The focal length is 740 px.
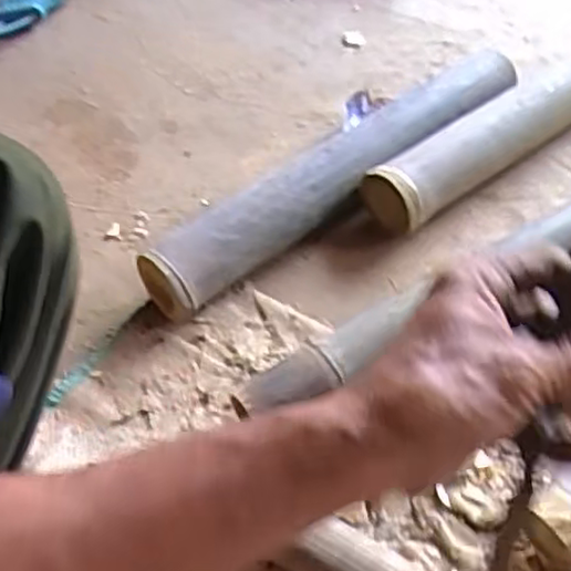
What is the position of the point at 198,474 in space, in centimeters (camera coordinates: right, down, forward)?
(-3.5, 7.7, 30.5)

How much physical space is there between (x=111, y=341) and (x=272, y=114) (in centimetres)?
41.8

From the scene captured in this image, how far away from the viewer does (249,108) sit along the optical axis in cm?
101.9

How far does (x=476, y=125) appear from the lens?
84.3 cm

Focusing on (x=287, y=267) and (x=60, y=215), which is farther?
(x=287, y=267)

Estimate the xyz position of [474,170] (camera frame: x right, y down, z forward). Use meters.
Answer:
(0.208, -0.127, 0.812)

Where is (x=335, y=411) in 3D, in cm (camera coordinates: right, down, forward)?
(2.1, 5.3, 31.2)

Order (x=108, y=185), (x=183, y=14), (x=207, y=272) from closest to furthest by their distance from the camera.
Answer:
(x=207, y=272), (x=108, y=185), (x=183, y=14)

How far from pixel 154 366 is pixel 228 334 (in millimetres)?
78

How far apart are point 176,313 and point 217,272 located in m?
0.058

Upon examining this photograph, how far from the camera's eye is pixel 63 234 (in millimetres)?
382

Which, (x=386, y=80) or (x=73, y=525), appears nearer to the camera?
(x=73, y=525)

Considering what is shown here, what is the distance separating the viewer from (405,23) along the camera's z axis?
1.136 metres

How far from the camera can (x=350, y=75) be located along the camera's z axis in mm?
1040

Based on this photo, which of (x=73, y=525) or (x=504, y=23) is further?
(x=504, y=23)

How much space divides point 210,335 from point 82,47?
0.605 meters

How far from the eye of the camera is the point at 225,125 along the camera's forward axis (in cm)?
100.7

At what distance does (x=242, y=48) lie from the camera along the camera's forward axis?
108.8cm

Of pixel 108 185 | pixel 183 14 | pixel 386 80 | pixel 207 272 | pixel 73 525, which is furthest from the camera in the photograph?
pixel 183 14

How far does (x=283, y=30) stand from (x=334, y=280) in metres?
0.543

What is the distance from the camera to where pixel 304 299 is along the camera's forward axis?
0.772 metres

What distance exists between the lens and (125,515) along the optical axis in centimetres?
29.8

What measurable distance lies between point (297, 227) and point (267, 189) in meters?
0.050
